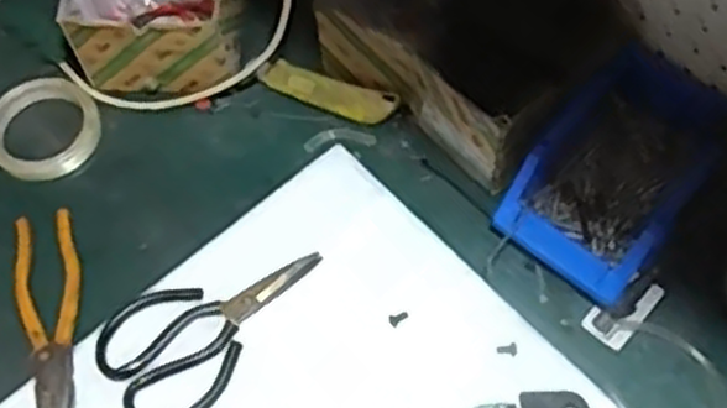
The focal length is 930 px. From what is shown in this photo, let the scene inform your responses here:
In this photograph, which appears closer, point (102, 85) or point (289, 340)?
point (289, 340)

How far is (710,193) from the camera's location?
0.690 metres

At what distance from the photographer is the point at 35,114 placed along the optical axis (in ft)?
2.761

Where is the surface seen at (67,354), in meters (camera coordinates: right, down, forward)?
(-0.231, 0.117, 0.722)

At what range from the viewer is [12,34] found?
895 mm

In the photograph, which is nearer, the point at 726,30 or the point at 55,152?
the point at 726,30

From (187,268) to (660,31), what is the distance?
0.424 m

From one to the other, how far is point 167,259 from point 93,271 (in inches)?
2.39

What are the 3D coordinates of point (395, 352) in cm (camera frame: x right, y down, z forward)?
(2.4, 11.5, 71.9)

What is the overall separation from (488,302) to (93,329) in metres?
0.314

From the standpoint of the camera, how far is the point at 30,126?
32.83 inches

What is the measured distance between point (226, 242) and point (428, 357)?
0.630 feet

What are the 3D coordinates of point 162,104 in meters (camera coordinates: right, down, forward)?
(-0.183, -0.091, 0.847)

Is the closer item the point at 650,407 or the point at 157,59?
the point at 650,407

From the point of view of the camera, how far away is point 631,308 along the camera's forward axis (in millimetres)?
726

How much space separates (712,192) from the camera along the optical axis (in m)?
0.689

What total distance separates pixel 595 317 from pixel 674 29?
9.14 inches

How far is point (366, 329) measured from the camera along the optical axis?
2.383 ft

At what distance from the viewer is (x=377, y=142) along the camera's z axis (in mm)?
821

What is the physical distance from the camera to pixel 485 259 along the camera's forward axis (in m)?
0.760

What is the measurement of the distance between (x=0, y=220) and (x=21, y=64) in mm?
183
